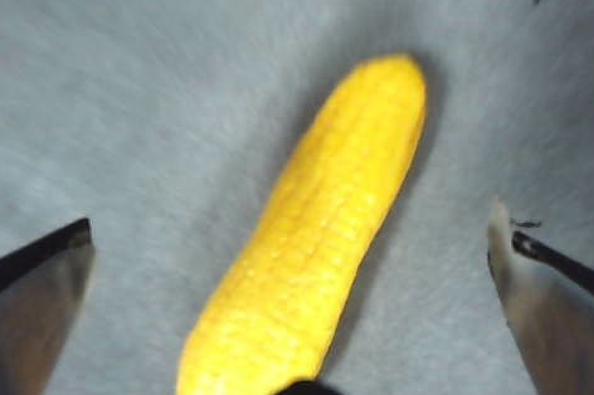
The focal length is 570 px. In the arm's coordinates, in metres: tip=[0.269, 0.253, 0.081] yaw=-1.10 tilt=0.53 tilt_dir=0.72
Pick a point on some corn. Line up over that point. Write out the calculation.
Corn: at (263, 333)
Where the gripper would land: (311, 228)
Gap right in the picture: about -0.013 m
Gap up in the picture: about -0.029 m
Picture right, in the arm's axes = (cos(yaw), sin(yaw)) = (cos(-1.10), sin(-1.10)) = (0.454, -0.891)
Picture up, in the arm's axes = (-sin(yaw), cos(yaw)) = (0.891, 0.454)
Move = gap right * picture right + gap up * picture up = -0.013 * (0.454, -0.891) + (-0.029) * (0.891, 0.454) = (-0.032, -0.002) m
Goal = tip + move = (0.269, 0.253) + (-0.032, -0.002) = (0.237, 0.251) m
Length of the move = sqrt((-0.032)^2 + (-0.002)^2) = 0.032 m
Lined up before moving (within 0.02 m)? 0.032 >= 0.02, so no
